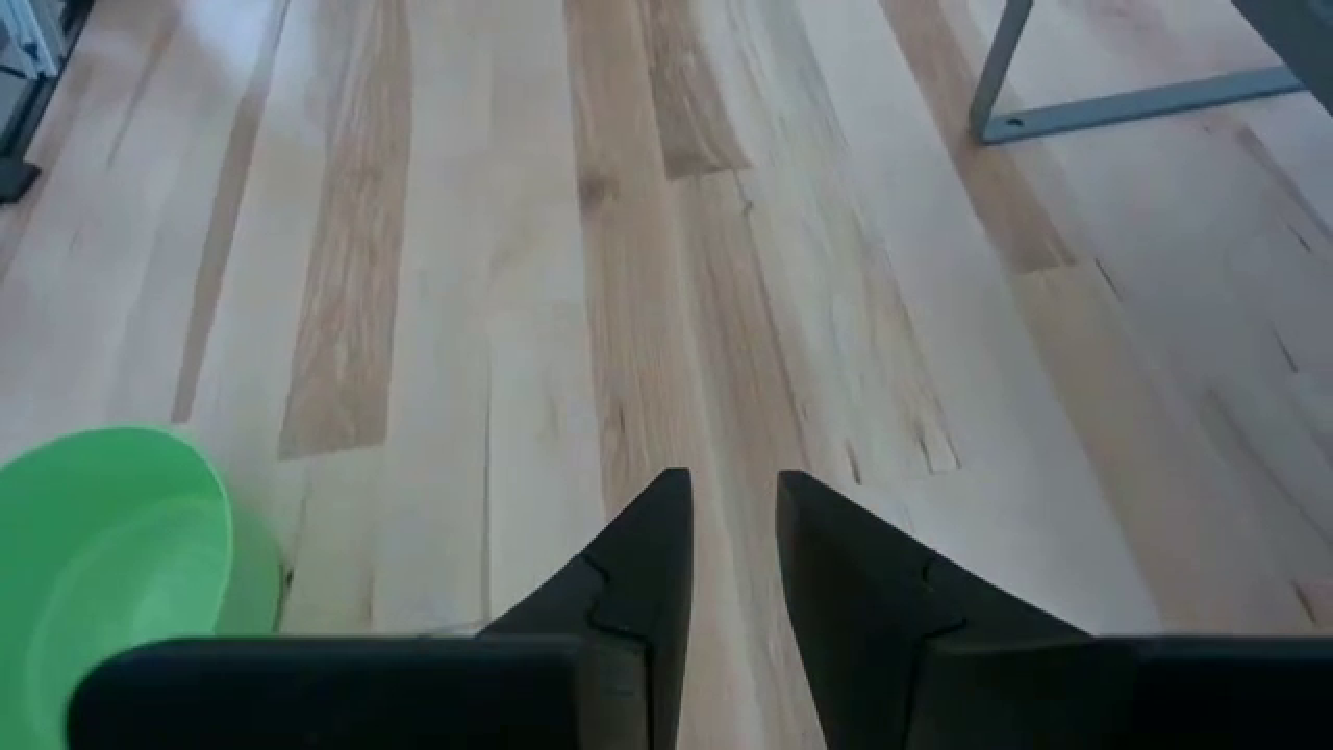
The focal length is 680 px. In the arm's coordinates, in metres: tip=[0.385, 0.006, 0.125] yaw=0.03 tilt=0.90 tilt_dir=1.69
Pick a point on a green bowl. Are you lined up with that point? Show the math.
Green bowl: at (140, 563)
Where the gripper would land, going straight down: (743, 640)
Error right in the picture ≈ -0.228 m
Error up in the picture ≈ 0.029 m
Picture right, in the arm's axes = (cos(yaw), sin(yaw)) = (cos(0.03), sin(0.03)) = (1.000, 0.030)
Picture up, in the arm's axes = (-sin(yaw), cos(yaw)) = (-0.030, 1.000)
Move = error right × picture right + error up × picture up = -0.228 × (1.000, 0.030) + 0.029 × (-0.030, 1.000) = (-0.229, 0.022) m
New position = tip + move = (0.385, 0.006) + (-0.229, 0.022) = (0.156, 0.028) m
Distance to move = √((-0.229)² + 0.022²) = 0.230 m
Lined up (within 0.02 m)? 0.230 ≥ 0.02, so no
